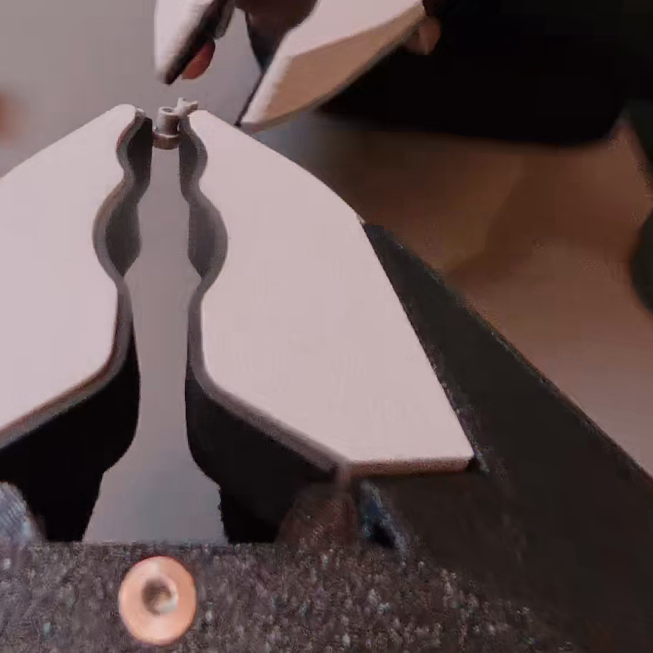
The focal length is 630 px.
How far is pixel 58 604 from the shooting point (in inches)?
2.05

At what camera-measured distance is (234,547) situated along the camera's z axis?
0.06m

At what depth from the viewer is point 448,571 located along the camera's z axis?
0.07 meters

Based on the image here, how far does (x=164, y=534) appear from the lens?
0.580ft

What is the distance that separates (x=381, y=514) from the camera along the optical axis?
0.07m
